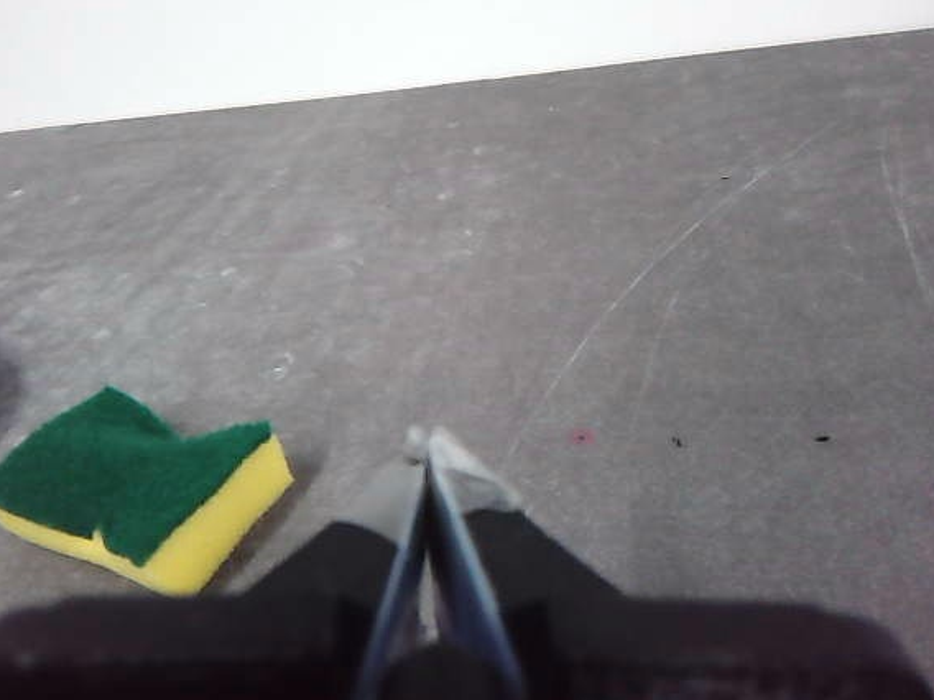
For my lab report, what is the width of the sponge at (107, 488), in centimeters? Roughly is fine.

roughly 6 centimeters

